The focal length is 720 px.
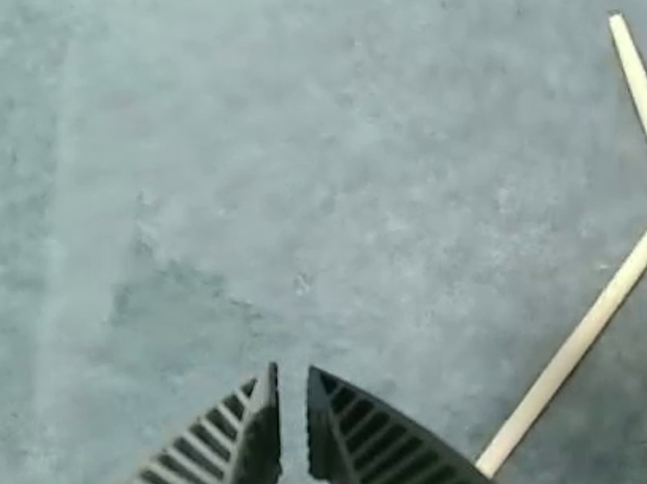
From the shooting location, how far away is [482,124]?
248 millimetres

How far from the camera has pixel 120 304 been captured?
277 millimetres

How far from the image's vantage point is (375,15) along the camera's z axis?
0.29 metres

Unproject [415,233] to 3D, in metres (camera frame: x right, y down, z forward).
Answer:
(0.031, -0.003, 0.239)

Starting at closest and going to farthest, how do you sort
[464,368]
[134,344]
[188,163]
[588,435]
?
[588,435]
[464,368]
[134,344]
[188,163]

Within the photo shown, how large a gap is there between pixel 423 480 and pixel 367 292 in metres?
0.14

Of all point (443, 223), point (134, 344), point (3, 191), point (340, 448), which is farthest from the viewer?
point (3, 191)

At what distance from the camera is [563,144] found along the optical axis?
233 mm

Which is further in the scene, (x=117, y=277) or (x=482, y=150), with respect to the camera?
(x=117, y=277)

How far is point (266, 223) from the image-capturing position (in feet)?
0.87

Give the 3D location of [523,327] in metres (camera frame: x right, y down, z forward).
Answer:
(0.059, 0.025, 0.211)

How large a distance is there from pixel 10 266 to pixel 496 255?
0.679 ft

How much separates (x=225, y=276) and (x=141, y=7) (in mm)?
162

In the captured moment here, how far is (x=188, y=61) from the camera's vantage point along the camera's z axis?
32.2 centimetres

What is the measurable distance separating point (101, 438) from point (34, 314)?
0.07 m

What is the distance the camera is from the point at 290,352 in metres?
0.24

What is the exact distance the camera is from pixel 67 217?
0.31 meters

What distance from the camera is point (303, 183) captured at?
26.7cm

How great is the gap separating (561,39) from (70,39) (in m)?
0.24

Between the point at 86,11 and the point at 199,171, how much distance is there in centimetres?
13.6

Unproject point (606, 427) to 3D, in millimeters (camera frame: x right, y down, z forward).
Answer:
(76, 50, 191)

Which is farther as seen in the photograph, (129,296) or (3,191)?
(3,191)

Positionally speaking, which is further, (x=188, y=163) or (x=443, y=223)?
(x=188, y=163)
